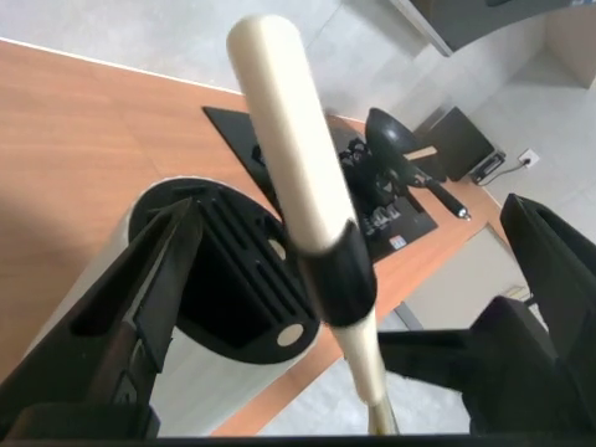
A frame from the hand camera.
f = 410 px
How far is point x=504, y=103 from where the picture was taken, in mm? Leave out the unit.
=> 1708
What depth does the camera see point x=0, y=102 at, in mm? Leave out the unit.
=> 488
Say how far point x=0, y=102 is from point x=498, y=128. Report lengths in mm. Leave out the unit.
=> 1763
